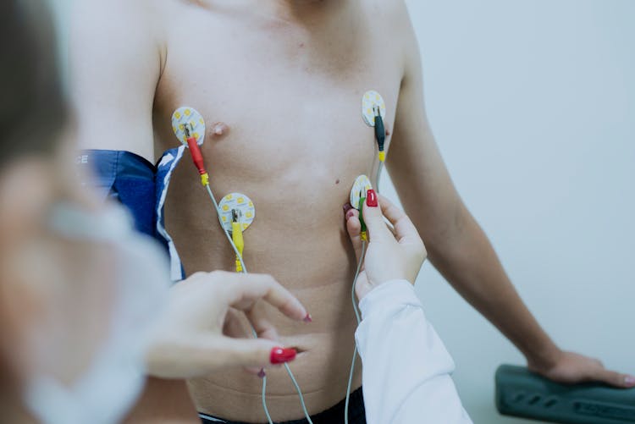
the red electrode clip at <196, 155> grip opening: 1 centimeter.
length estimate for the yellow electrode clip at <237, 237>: 7 centimeters.
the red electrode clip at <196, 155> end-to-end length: 7 centimeters.
